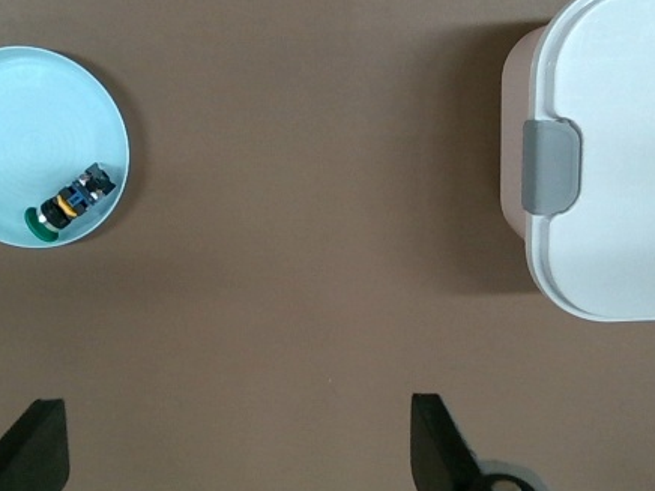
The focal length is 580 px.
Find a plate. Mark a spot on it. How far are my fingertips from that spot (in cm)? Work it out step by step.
Where the fingertips would meet: pixel (243, 406), depth: about 16.4 cm
Plate: pixel (23, 119), depth: about 53.6 cm
Ahead = object depth - fingertip depth = 53.6 - 16.4 = 37.2 cm
Right of the fingertips: about -22.6 cm
Down from the fingertips: about -12.4 cm
Total distance = sqrt(ahead^2 + right^2 + down^2) = sqrt(37.2^2 + (-22.6)^2 + (-12.4)^2) = 45.3 cm
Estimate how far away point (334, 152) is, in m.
0.543
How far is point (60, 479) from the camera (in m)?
0.144
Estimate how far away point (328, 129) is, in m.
0.539
